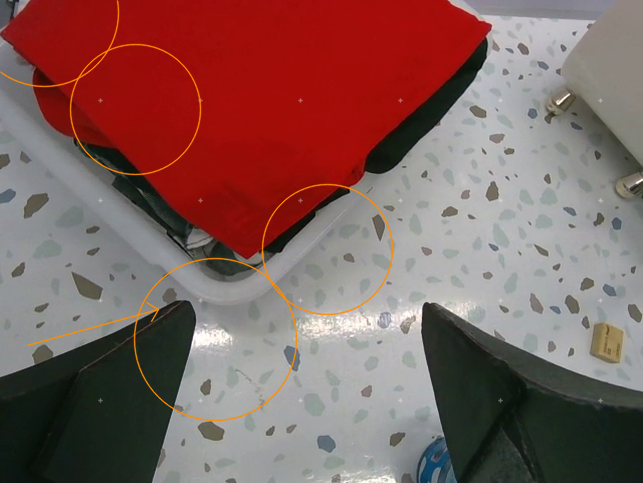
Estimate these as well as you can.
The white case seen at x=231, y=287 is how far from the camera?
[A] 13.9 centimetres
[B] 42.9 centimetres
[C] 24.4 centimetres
[C]

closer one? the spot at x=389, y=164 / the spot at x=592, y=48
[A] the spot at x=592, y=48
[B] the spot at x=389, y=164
[B]

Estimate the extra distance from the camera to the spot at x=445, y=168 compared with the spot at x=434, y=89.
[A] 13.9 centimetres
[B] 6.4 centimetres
[A]

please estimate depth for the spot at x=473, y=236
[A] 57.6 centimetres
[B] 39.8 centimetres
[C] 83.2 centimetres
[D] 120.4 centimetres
[B]

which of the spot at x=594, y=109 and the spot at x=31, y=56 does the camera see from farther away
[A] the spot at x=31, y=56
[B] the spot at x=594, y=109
[B]

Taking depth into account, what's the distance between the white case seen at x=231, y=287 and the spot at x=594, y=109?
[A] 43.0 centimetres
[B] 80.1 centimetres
[A]

